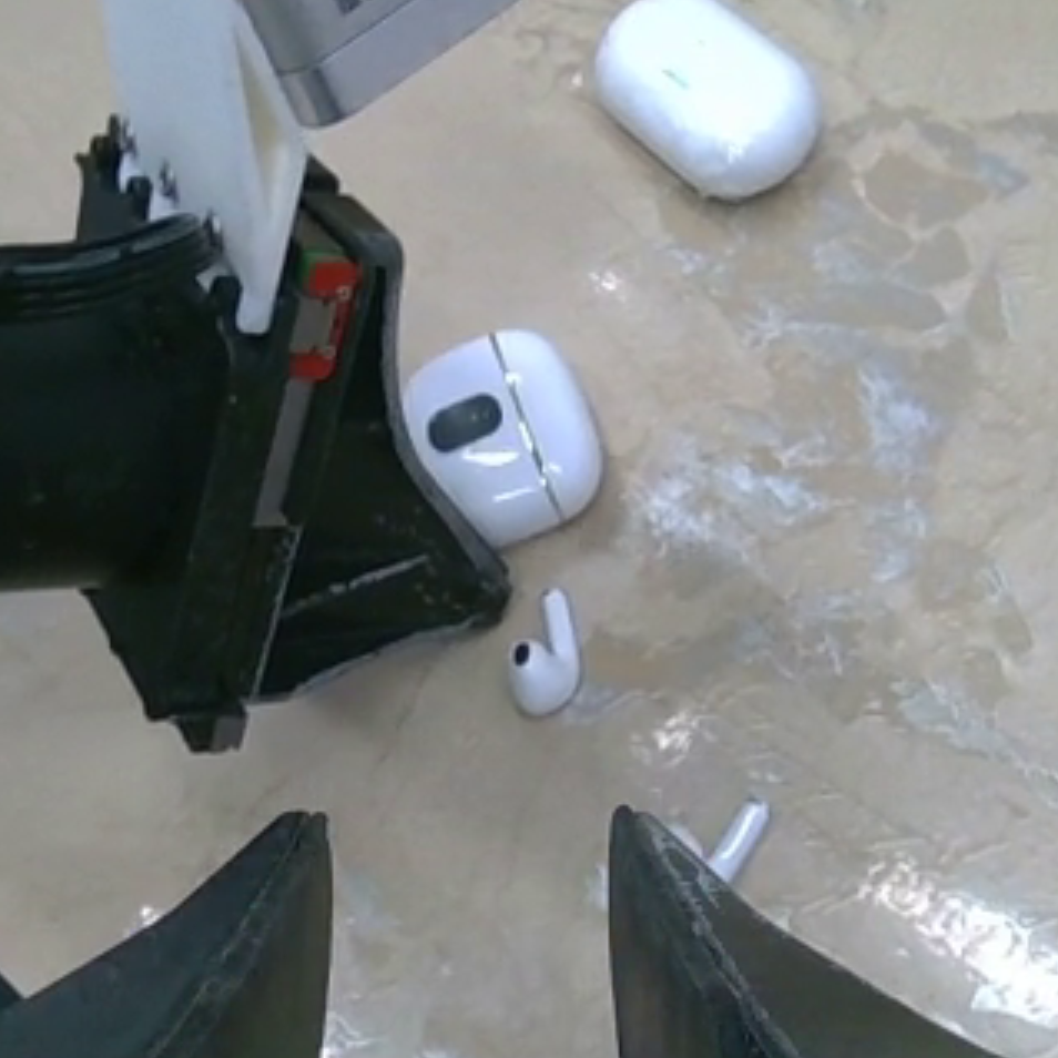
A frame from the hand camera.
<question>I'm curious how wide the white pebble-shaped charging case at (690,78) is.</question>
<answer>3.9 centimeters</answer>
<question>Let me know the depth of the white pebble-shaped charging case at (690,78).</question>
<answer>33.0 centimeters</answer>
